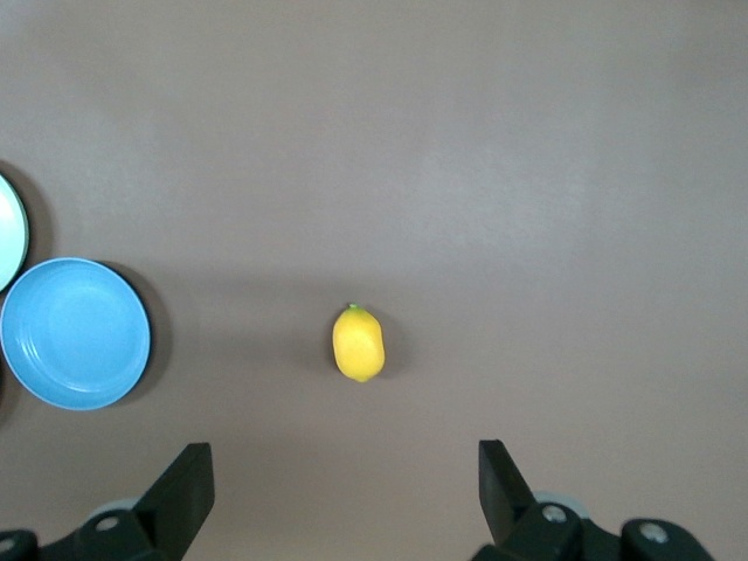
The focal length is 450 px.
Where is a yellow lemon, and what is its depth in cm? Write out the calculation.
Location: (357, 330)
Edge pixels: (352, 304), (363, 381)
Apparent span = √((363 - 352)² + (381 - 304)²) = 78 px
True span ≈ 9.1 cm
Depth = focal length · true span / apparent span = 450 · 9.1 / 78 = 52.5 cm
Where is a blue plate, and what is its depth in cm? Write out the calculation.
Location: (74, 321)
Edge pixels: (75, 258), (75, 409)
Apparent span = 409 - 258 = 151 px
True span ≈ 19.4 cm
Depth = focal length · true span / apparent span = 450 · 19.4 / 151 = 57.8 cm
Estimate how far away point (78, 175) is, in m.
0.573
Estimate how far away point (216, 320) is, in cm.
58.1
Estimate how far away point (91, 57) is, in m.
0.559
